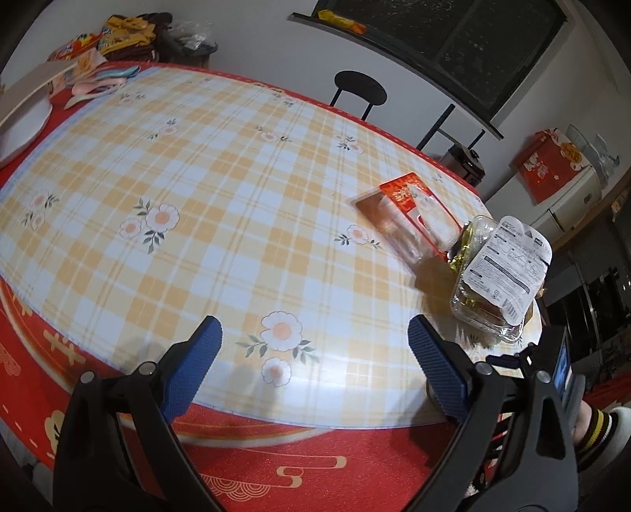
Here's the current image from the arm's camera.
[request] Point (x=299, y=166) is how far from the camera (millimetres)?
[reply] 349mm
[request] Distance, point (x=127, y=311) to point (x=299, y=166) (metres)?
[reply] 0.296m
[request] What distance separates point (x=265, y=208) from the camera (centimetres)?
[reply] 28.1cm
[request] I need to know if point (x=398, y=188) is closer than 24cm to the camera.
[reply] no
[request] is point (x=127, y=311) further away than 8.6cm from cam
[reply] yes
